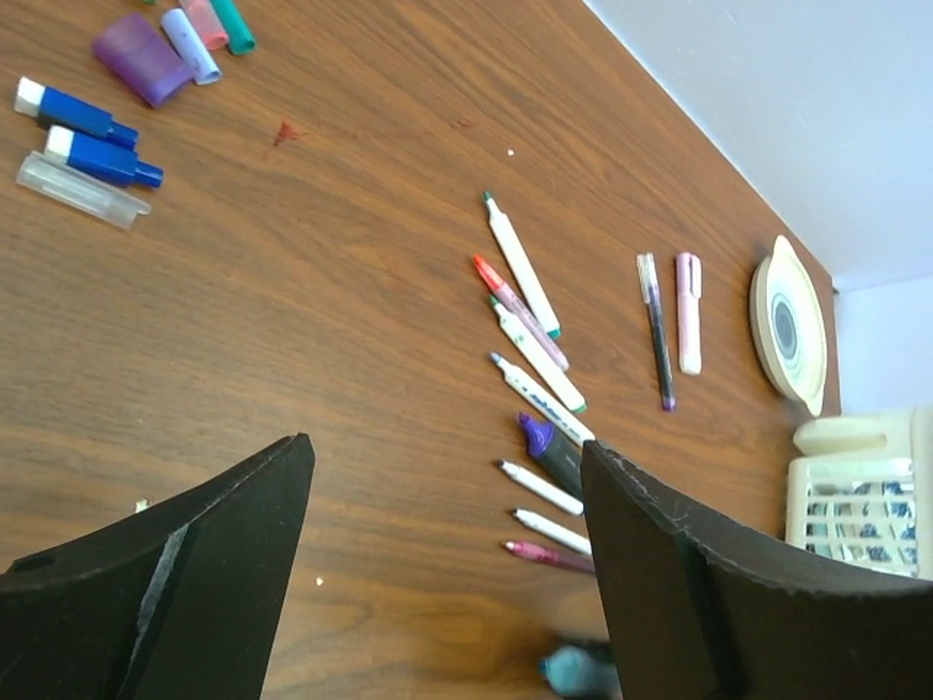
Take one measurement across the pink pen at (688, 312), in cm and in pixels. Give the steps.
Actual size ≈ 11.7 cm
Edges: (688, 254), (688, 374)
Apparent size = 374 - 254 = 120 px
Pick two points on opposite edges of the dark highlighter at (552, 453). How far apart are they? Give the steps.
Actual size ≈ 2.6 cm
Edges: (540, 466), (567, 439)
Apparent size = √((567 - 540)² + (466 - 439)²) = 38 px
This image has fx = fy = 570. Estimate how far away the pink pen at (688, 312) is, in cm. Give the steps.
Depth = focal length × actual size / apparent size = 570 × 11.7 / 120 = 55.6 cm
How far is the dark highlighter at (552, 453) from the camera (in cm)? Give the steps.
Depth = focal length × actual size / apparent size = 570 × 2.6 / 38 = 39.0 cm
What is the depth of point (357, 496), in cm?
29.2
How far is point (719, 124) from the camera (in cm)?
64.5
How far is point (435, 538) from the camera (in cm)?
32.0
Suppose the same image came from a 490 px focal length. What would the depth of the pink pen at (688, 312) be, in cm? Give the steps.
Depth = focal length × actual size / apparent size = 490 × 11.7 / 120 = 47.8 cm
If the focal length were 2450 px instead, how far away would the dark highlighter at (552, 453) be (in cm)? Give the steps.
Depth = focal length × actual size / apparent size = 2450 × 2.6 / 38 = 167.6 cm
